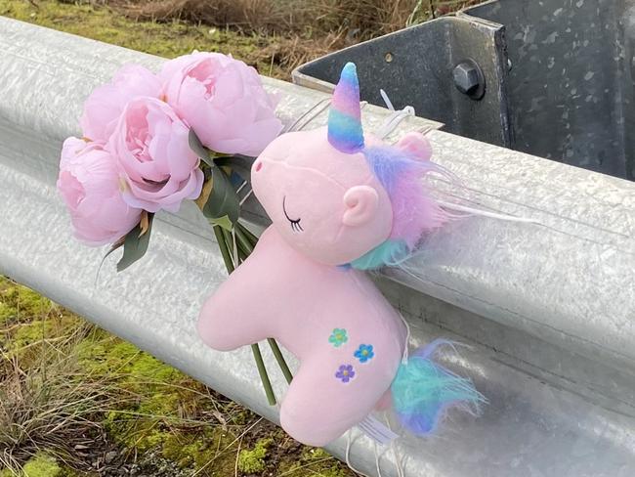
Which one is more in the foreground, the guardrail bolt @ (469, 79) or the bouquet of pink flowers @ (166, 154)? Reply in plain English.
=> For the guardrail bolt @ (469, 79) versus the bouquet of pink flowers @ (166, 154), closer to the camera is the bouquet of pink flowers.
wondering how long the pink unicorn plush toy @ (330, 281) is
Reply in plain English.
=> Judging from the image, the pink unicorn plush toy @ (330, 281) is about 247 mm long.
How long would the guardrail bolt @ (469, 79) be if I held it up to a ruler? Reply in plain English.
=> In the real world, the longest dimension of the guardrail bolt @ (469, 79) is about 40 mm.
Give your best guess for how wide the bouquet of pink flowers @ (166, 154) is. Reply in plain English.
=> The width of the bouquet of pink flowers @ (166, 154) is 163 mm.
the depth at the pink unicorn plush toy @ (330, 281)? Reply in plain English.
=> The distance between the camera and the pink unicorn plush toy @ (330, 281) comes out to 985 mm.
